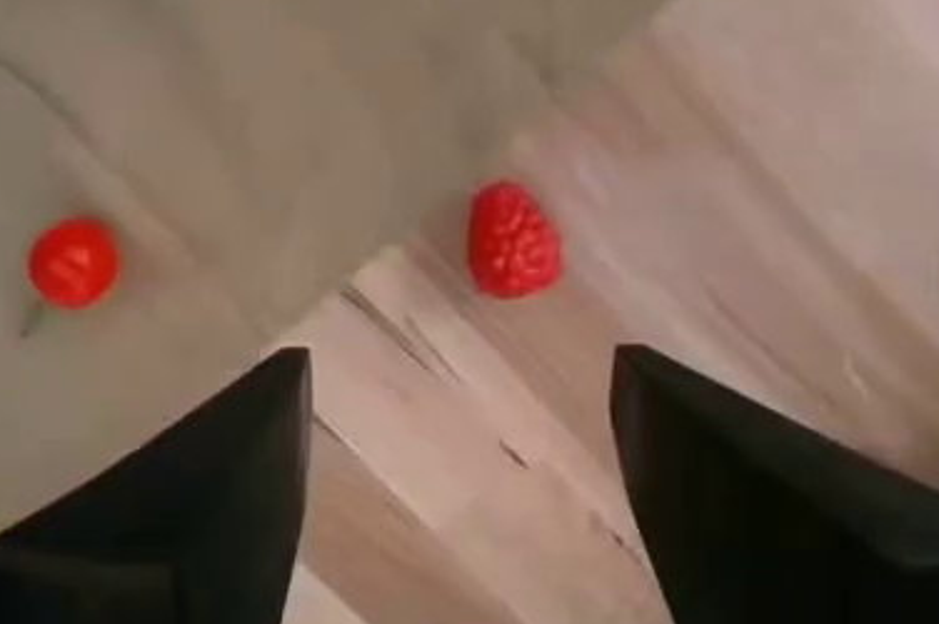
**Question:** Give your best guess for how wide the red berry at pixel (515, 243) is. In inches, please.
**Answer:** 0.9

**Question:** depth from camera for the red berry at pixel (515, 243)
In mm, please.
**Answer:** 192

